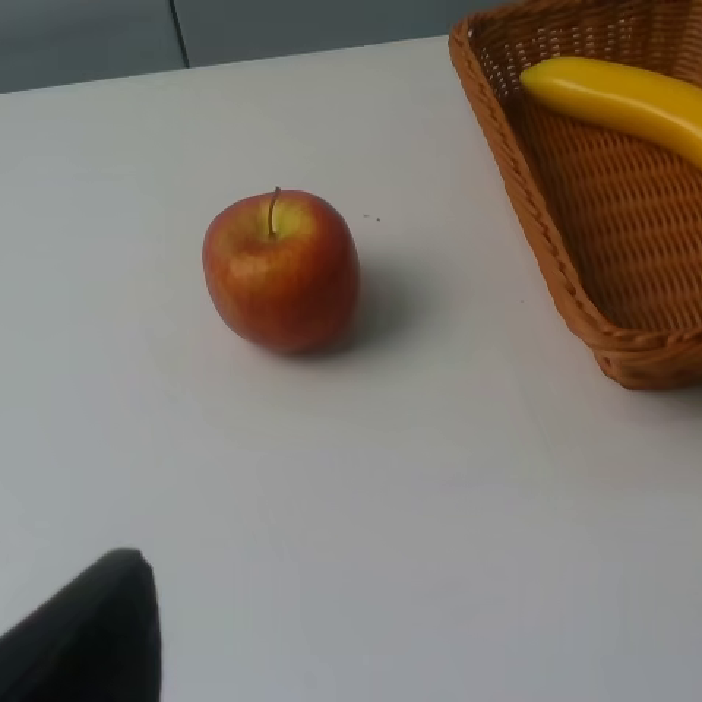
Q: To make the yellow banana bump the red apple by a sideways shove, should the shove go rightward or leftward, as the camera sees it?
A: leftward
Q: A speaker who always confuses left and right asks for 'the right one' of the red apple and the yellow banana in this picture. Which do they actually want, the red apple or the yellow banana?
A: the red apple
